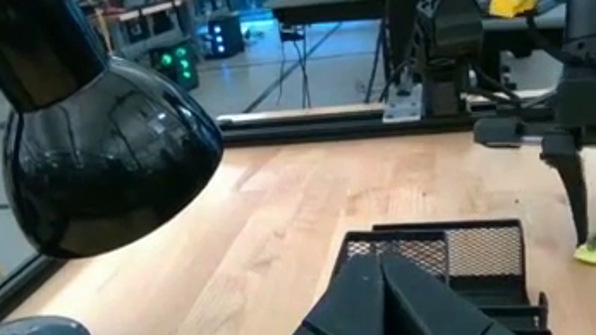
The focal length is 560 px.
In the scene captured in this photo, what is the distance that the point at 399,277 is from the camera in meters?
0.092

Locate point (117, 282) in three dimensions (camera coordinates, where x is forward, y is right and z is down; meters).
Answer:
(0.488, -0.156, 0.100)

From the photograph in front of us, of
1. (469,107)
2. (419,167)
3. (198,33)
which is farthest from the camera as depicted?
(198,33)

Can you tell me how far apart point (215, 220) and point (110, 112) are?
29.1 cm

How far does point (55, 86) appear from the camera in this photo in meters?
0.284

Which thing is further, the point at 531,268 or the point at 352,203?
the point at 352,203

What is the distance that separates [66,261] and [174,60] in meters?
4.428

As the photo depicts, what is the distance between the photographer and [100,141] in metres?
0.294

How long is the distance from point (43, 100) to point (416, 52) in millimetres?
552

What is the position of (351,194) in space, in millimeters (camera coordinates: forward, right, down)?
(583, 56, 29)

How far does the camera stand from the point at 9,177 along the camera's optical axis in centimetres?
30.5

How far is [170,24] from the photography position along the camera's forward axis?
4.942m

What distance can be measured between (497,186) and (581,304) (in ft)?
0.654

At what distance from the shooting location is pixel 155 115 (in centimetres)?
30.7

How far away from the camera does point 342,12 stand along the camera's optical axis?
1277 millimetres

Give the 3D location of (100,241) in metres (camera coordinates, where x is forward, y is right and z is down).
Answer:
(0.300, -0.105, 0.039)

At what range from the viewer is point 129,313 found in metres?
0.439

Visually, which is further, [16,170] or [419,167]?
[419,167]

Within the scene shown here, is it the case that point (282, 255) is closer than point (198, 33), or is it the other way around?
point (282, 255)

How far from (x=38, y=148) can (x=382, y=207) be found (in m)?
0.337

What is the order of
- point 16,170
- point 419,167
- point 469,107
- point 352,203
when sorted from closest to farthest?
point 16,170 → point 352,203 → point 419,167 → point 469,107

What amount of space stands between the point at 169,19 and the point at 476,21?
4.590 meters

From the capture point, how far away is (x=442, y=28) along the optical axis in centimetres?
67.4
